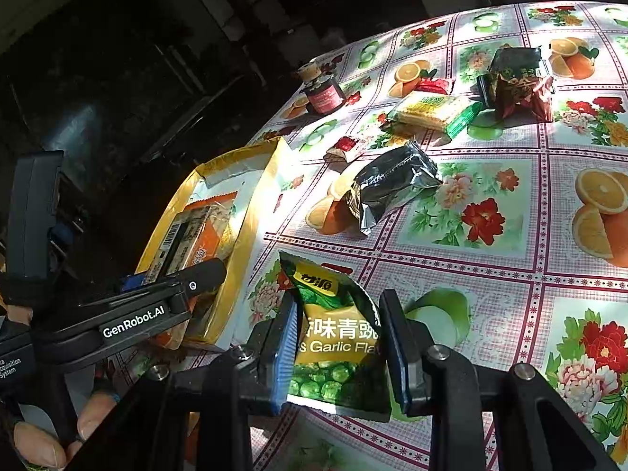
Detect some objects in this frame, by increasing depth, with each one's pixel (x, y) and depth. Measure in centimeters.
- orange snack package: [202, 232], 18.5 cm
- black foil packet: [395, 177], 24.1 cm
- dark brown snack bag: [515, 78], 25.2 cm
- small red candy packet: [441, 86], 32.9 cm
- dark glass jar: [325, 95], 44.0 cm

